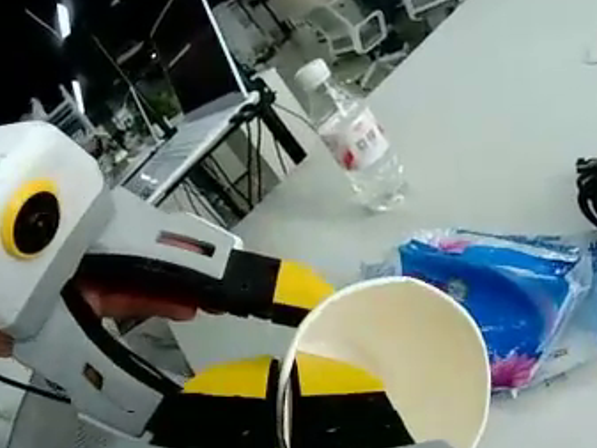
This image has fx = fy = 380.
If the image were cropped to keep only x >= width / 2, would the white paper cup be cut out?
No
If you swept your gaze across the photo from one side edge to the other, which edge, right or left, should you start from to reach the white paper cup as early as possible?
Right
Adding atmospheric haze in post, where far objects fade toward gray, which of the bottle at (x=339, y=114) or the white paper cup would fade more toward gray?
The bottle
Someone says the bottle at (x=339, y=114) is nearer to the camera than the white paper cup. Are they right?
No
